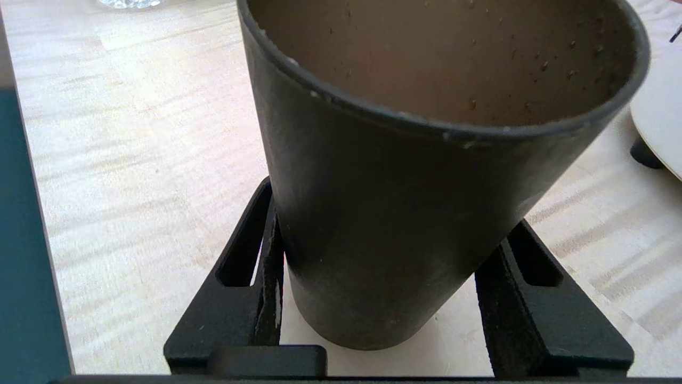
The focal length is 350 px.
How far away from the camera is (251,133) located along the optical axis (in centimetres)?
20.7

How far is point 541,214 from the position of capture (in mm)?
184

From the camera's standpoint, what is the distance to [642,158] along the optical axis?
0.219 meters

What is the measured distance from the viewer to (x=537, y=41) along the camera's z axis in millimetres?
81

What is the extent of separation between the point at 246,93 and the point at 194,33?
0.091m

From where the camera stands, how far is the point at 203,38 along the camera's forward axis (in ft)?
0.886

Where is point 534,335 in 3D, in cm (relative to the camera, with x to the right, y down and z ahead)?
(4.1, 3.0, 7.3)

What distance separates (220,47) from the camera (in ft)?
0.866

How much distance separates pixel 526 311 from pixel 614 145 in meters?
0.217

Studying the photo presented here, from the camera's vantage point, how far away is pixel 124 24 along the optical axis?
27.6 centimetres

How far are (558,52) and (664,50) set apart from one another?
34.8 cm

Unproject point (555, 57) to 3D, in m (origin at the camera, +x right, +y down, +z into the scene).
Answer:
(0.048, -0.031, 0.078)

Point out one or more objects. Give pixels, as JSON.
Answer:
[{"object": "cup", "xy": [405, 176]}]

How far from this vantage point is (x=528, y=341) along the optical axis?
0.245ft
